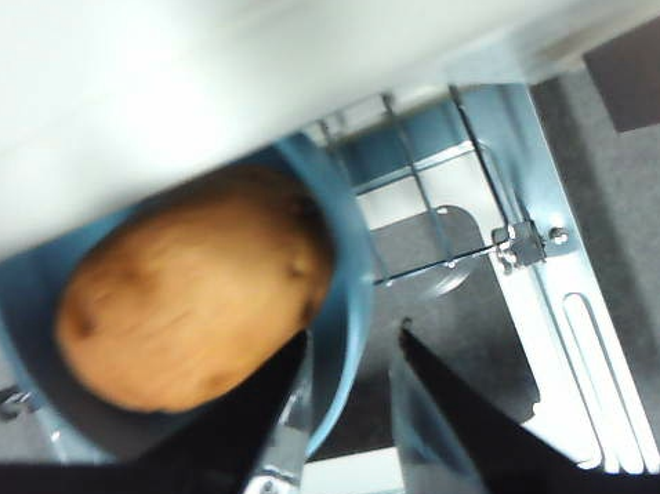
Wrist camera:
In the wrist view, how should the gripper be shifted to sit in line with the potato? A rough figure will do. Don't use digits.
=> four centimetres to the left / zero centimetres up
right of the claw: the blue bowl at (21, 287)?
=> no
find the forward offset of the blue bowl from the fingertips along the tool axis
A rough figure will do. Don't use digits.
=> five centimetres
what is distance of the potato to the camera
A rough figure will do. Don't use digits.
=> fifteen centimetres
